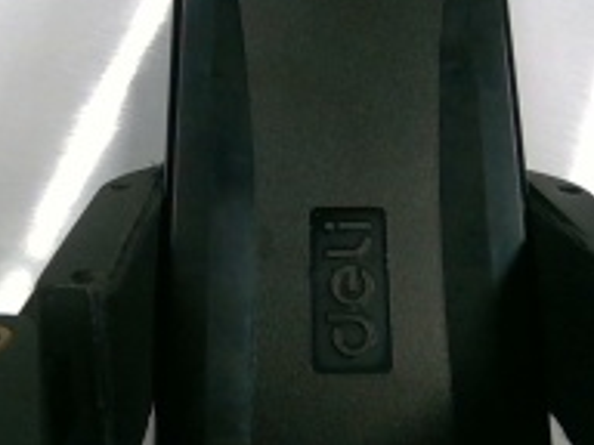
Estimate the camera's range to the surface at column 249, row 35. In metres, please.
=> 0.084 m
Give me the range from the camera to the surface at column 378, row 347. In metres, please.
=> 0.077 m
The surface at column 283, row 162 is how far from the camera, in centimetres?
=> 8.1 cm
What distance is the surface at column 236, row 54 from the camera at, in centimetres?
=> 8.4 cm
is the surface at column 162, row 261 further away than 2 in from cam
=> Yes
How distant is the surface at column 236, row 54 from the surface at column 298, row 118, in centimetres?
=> 1.2 cm
